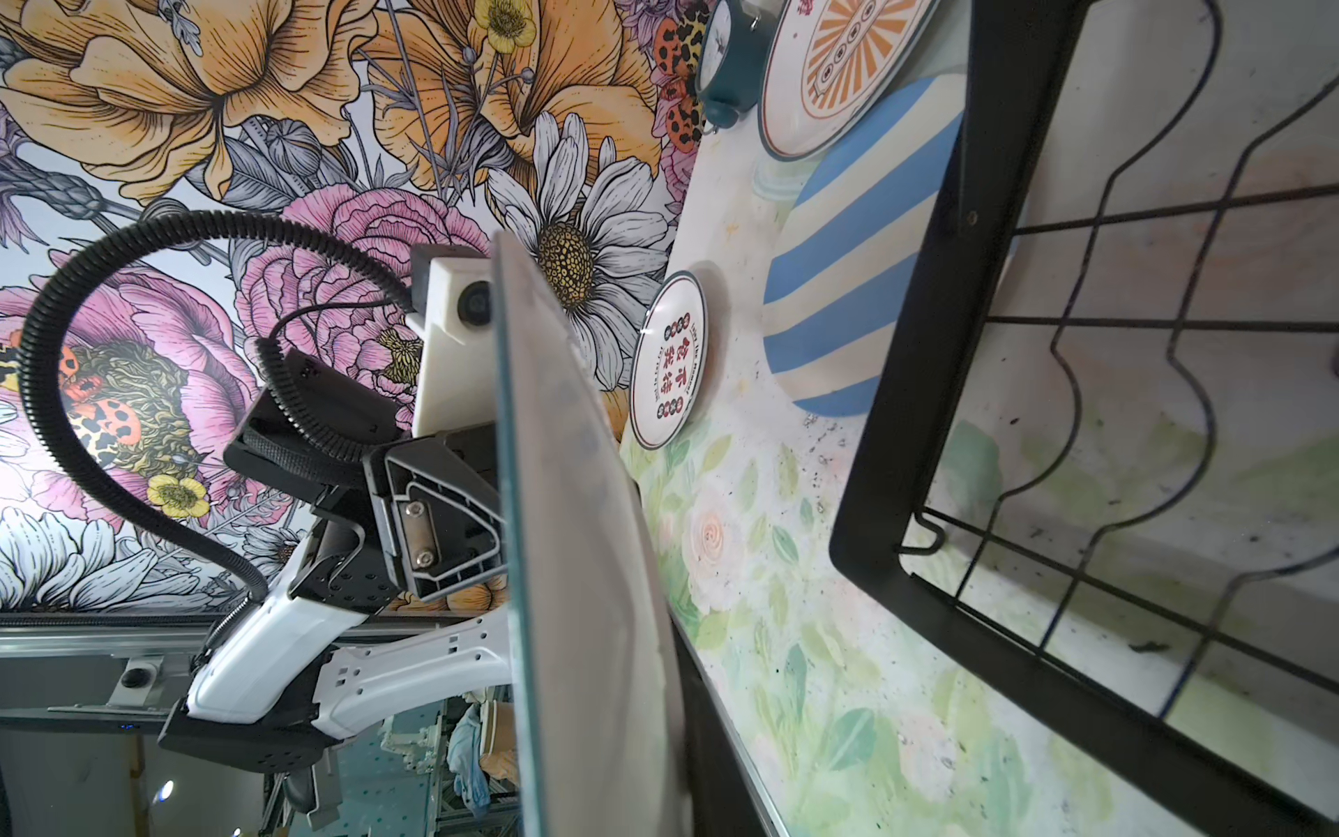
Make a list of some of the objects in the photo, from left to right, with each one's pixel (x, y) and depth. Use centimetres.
1. teal round device: [740, 33]; 43.4 cm
2. orange patterned plate: [829, 61]; 37.7 cm
3. blue striped plate: [840, 272]; 33.8 cm

